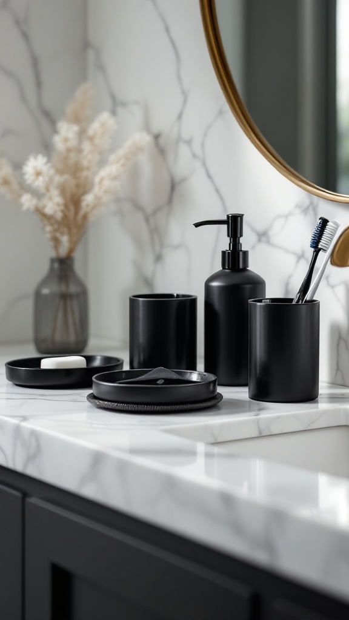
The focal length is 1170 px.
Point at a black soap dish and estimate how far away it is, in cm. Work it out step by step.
Pixel: (154, 390)
Edges: (88, 395), (221, 395)
Size in the image = 221 - 88 = 133 px
True size ~ 13.0 cm
Depth = focal length * true size / size in the image = 1170 * 13.0 / 133 = 114.4 cm
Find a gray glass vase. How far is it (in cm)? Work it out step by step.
Pixel: (60, 310)
Edges: (60, 353), (61, 259)
Size in the image = sqrt((61 - 60)**2 + (353 - 259)**2) = 94 px
True size ~ 12.8 cm
Depth = focal length * true size / size in the image = 1170 * 12.8 / 94 = 159.3 cm
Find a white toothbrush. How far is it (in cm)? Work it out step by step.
Pixel: (326, 258)
Edges: (308, 301), (340, 223)
Size in the image = sqrt((340 - 308)**2 + (301 - 223)**2) = 84 px
True size ~ 9.0 cm
Depth = focal length * true size / size in the image = 1170 * 9.0 / 84 = 125.4 cm
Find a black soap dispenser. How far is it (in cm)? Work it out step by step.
Pixel: (229, 307)
Edges: (226, 384), (233, 213)
Size in the image = sqrt((233 - 226)**2 + (384 - 213)**2) = 171 px
True size ~ 18.8 cm
Depth = focal length * true size / size in the image = 1170 * 18.8 / 171 = 128.6 cm
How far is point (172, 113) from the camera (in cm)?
155.8
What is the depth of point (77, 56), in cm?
173.7
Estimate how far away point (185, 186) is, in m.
1.546
